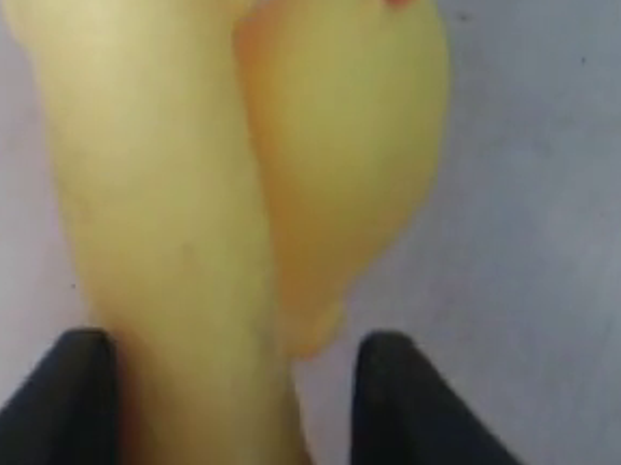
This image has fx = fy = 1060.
The surface at (501, 188) and the surface at (130, 125): distance?
10.5 centimetres.
The surface at (553, 459) and the surface at (257, 433): distance?
9.3 centimetres.
The surface at (171, 457) and the surface at (542, 33): distance?
13.1 centimetres.
depth of the surface at (171, 457)
11.1 centimetres.
Which is closer: the surface at (501, 188), the surface at (130, 125)?
The surface at (130, 125).
Find the depth of the surface at (585, 364).
19.6 centimetres.
